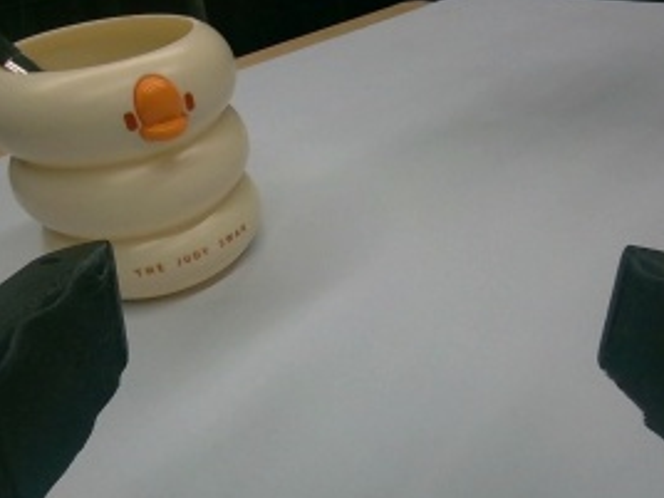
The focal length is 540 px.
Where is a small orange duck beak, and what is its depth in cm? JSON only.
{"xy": [159, 120], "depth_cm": 19.0}
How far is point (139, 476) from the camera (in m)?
0.17
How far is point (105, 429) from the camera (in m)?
0.19
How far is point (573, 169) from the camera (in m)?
0.30
